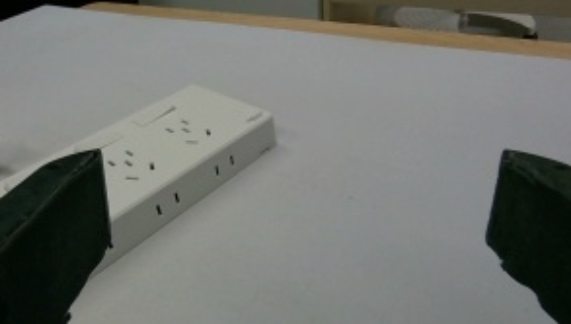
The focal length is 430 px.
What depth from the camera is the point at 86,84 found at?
0.397 metres

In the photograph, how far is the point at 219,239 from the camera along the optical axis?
22.6 centimetres

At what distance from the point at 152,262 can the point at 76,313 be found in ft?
0.134

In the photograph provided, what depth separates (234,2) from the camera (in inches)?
65.27

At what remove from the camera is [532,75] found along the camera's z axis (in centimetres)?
35.1

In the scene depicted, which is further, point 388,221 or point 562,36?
point 562,36

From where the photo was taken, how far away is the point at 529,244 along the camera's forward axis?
8.5 cm

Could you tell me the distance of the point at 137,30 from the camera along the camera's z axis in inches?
20.44

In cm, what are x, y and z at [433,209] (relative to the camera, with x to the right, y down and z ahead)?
(7.9, 2.5, 23.4)

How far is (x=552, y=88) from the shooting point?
1.089 feet

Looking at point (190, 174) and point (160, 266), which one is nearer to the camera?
point (160, 266)

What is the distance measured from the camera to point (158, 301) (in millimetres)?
196

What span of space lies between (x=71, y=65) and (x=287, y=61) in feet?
0.785

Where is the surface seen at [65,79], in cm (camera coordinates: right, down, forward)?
(-22.4, -8.4, 41.2)

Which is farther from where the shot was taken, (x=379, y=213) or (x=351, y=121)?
(x=351, y=121)

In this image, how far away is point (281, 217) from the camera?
23.6 cm

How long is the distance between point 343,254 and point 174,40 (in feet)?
1.194

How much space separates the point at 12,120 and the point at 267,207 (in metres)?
0.258

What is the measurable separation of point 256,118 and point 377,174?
8.5 centimetres

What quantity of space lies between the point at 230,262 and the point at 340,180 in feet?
0.279

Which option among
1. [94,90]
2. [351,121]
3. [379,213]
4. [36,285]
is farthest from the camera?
[94,90]

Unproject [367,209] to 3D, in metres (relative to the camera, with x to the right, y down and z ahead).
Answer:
(0.044, 0.026, 0.237)

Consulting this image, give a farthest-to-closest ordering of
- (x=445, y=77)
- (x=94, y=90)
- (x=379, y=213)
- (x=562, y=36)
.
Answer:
(x=562, y=36)
(x=94, y=90)
(x=445, y=77)
(x=379, y=213)
